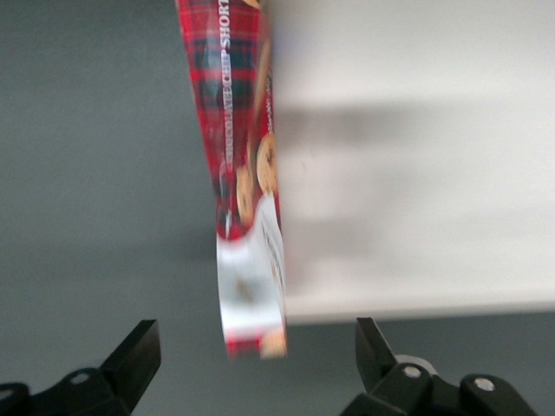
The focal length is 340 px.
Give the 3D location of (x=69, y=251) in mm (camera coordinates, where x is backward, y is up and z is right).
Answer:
(-249, -29, -156)

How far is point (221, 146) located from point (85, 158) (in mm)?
120

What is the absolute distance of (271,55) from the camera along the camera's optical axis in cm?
20.1

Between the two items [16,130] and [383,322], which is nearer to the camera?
[16,130]

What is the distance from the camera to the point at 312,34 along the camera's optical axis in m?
0.20

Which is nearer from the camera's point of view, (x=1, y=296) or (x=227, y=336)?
(x=227, y=336)

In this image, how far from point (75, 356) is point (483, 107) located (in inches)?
14.19

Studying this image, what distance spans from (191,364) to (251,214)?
17.1 centimetres

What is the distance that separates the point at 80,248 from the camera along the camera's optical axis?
24.8cm

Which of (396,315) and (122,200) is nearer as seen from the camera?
(122,200)

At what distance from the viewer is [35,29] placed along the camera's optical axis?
20.1 centimetres

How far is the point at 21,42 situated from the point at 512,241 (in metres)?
0.35

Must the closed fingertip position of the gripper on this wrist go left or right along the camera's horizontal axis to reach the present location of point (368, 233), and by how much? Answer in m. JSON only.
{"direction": "right", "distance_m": 0.076}

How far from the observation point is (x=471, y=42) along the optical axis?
0.20m

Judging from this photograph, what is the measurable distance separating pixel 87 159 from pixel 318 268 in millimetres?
179

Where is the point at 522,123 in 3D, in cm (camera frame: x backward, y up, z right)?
(-21.5, 5.7, 15.6)

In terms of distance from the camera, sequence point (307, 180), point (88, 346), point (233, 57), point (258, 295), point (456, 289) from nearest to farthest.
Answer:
point (233, 57) < point (258, 295) < point (307, 180) < point (456, 289) < point (88, 346)

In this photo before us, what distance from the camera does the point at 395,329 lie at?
0.27m

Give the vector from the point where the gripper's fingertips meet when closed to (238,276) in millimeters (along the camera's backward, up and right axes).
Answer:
(-34, 15, -12)

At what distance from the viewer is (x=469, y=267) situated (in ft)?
0.82

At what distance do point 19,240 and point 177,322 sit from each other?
131 millimetres

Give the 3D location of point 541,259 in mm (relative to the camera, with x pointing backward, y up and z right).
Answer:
(-247, -35, 193)

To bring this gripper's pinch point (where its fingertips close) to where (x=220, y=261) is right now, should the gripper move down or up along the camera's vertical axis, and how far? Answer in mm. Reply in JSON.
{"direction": "up", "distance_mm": 24}

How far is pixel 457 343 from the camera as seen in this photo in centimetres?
27.4

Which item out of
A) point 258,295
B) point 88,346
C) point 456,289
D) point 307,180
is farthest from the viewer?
point 88,346

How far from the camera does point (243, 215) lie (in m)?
0.18

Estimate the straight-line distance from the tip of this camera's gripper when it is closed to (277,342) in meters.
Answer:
0.06
